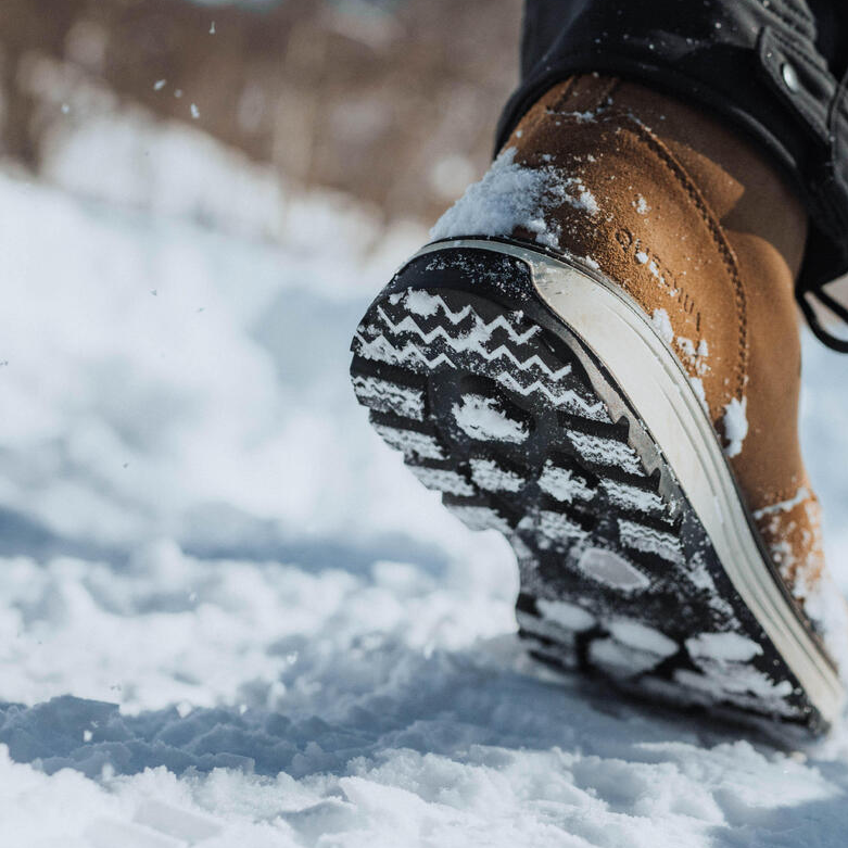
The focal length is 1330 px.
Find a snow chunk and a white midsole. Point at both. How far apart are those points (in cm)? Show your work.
Snow chunk: at (513, 203), depth ≈ 47.4 cm
White midsole: at (679, 445), depth ≈ 47.5 cm
Gap across the image ≈ 10.5 cm
Depth gap = 47.5 − 47.4 = 0.1 cm
Total distance = √(gap across the image² + depth gap²) = √(10.5² + 0.1²) = 10.5 cm
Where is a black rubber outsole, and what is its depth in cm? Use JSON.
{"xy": [565, 490], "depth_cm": 48.1}
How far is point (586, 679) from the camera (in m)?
0.597
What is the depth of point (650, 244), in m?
0.488
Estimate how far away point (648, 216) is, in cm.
49.2
